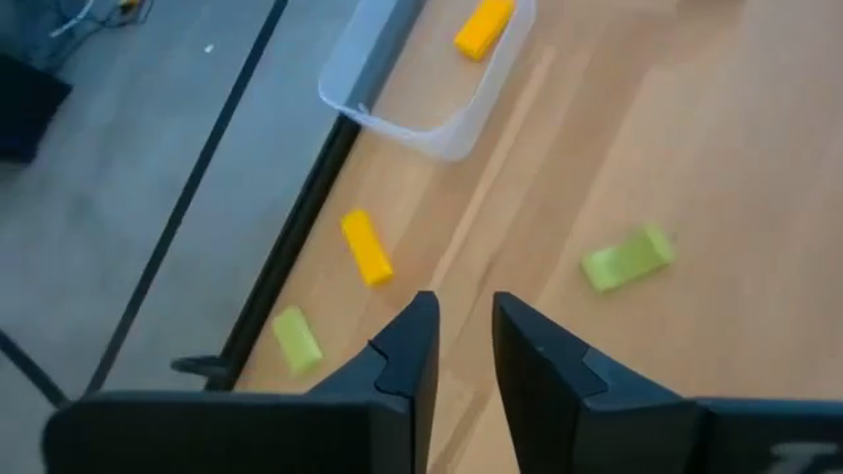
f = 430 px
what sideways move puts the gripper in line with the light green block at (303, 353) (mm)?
left: 128 mm
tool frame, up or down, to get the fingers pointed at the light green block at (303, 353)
down
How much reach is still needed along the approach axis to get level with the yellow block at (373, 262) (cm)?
27.2 cm
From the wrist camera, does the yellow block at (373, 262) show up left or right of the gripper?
left
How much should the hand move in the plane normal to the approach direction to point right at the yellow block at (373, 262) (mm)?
left: 60 mm / down: 100 mm
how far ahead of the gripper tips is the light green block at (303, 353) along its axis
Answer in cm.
25.0 cm
